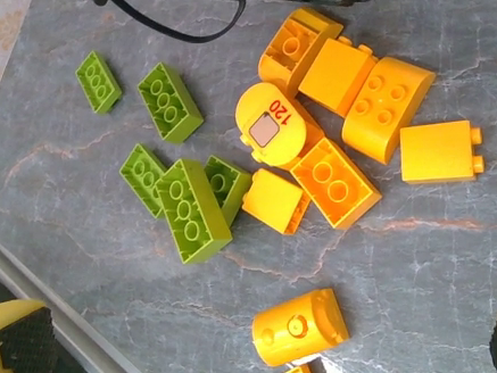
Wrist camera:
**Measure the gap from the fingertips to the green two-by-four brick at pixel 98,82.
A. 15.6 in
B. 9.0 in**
A

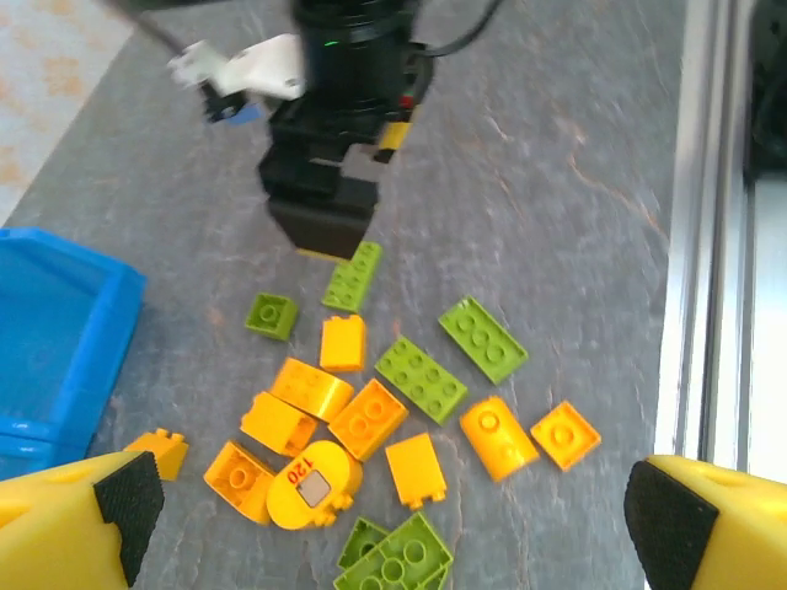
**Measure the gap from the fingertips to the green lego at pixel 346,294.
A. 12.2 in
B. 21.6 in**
A

